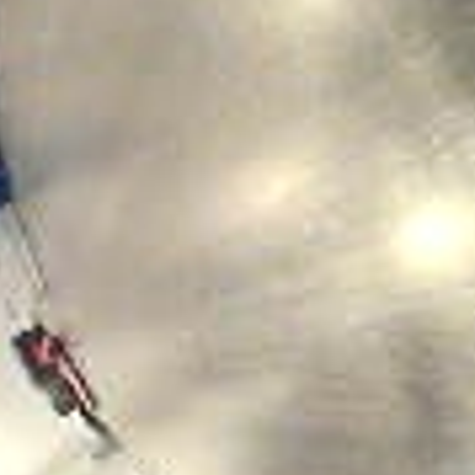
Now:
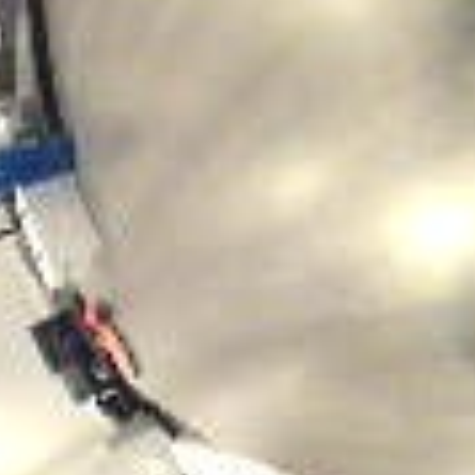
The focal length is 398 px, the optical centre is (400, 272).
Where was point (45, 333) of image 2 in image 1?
[28, 344]
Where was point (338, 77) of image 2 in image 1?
[196, 109]
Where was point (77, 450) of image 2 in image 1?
[64, 463]
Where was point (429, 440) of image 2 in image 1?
out of view
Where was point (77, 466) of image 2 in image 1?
out of view
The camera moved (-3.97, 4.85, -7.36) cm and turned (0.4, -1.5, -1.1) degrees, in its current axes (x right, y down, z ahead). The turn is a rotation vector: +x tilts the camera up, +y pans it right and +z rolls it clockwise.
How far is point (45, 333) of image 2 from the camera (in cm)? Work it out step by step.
In image 1: (28, 344)
Lens distortion: too large to triangulate
Depth by eye ≈ 332.6 cm
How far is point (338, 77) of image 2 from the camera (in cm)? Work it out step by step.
In image 1: (196, 109)
Lens distortion: too large to triangulate
Depth by eye ≈ 21.6 cm
